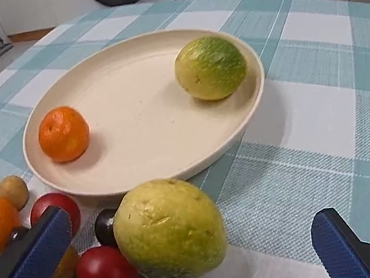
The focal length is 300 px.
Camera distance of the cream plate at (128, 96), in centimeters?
26 cm.
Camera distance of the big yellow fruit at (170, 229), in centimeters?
11 cm.
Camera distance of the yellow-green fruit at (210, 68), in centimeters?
20 cm.
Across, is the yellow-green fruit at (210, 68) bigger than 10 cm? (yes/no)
No.
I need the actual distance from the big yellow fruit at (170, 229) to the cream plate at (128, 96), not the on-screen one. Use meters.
0.17 m.
